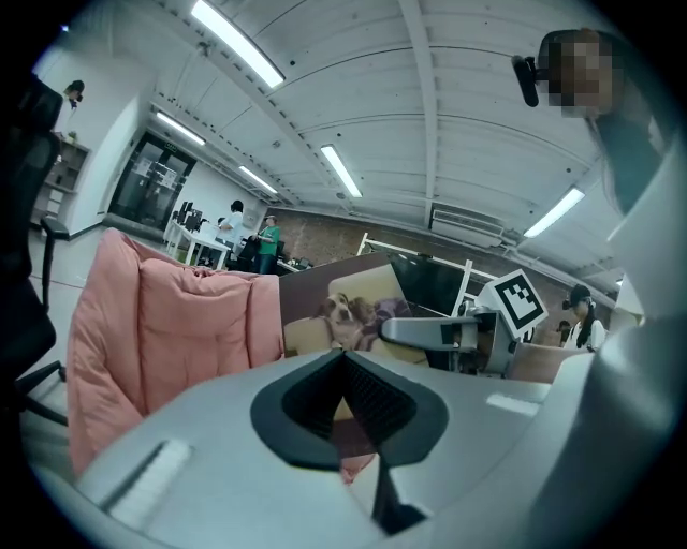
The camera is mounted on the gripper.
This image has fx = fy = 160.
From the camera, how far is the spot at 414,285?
2.842 meters
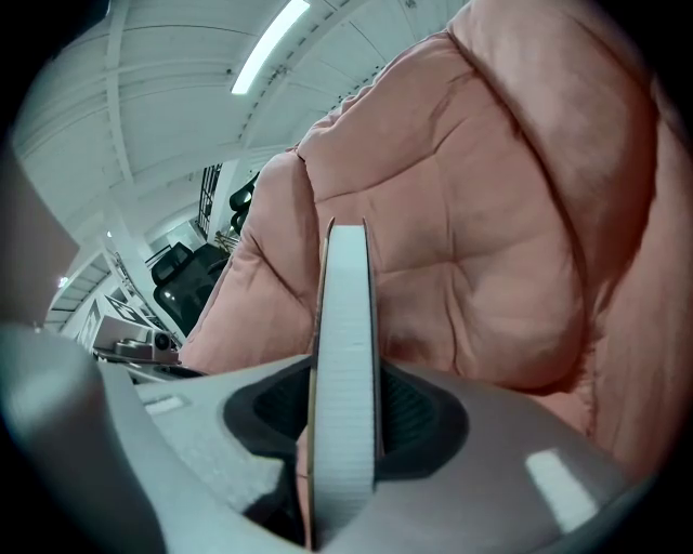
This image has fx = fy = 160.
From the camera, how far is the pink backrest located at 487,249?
0.124 meters
